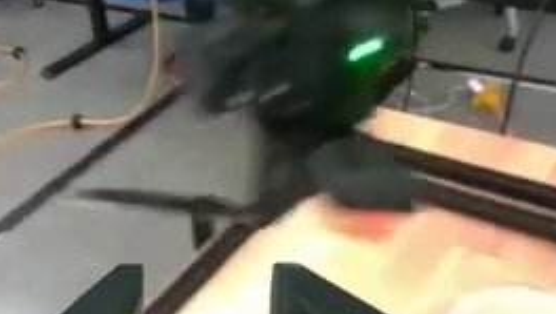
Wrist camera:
The actual distance between pixel (41, 192) and pixel (420, 93) is close to 1.50 meters.
The range from the camera to pixel (127, 186) is 2.37 meters.
A string stretched from pixel (462, 26) to pixel (45, 20) would measure 2.14 meters.
Pixel (177, 247) sits 2.09 meters from the camera.
In the real scene, pixel (127, 186) and pixel (239, 45) are separated by 2.10 meters, point to point.
Pixel (239, 45) is at a depth of 0.35 meters.
Along the optical axis, pixel (420, 93) is offset behind pixel (41, 192) by 0.46 meters.
